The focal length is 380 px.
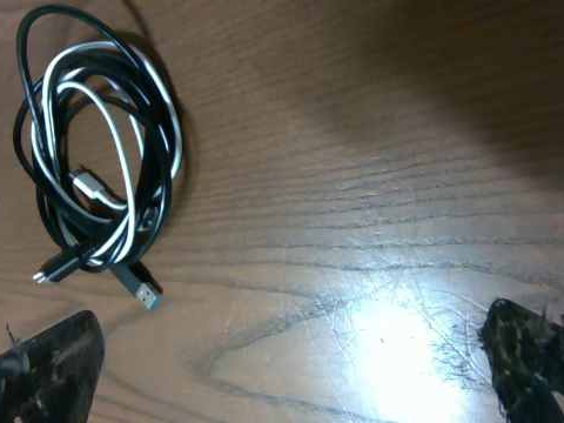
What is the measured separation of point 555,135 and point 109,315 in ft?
0.852

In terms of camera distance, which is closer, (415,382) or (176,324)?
(415,382)

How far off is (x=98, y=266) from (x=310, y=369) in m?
0.129

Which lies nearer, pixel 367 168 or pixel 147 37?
pixel 367 168

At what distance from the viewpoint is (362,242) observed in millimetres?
169

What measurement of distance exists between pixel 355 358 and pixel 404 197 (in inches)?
3.21

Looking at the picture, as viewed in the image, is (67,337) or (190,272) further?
(190,272)

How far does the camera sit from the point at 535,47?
129 millimetres

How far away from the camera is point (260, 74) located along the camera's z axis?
0.569 feet

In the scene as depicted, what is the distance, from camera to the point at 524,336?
0.079 meters

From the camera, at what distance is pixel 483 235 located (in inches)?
5.80

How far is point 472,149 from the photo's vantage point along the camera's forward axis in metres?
0.143

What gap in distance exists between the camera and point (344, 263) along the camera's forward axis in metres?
0.175

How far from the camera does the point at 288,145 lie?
0.175 metres

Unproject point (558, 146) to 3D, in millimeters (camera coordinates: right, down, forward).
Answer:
(96, -23, 132)

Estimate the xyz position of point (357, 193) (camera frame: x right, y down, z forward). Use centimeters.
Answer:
(3.3, -0.8, 16.5)

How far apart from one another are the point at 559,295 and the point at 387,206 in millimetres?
71

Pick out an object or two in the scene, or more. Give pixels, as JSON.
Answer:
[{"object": "cables", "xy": [98, 187]}]
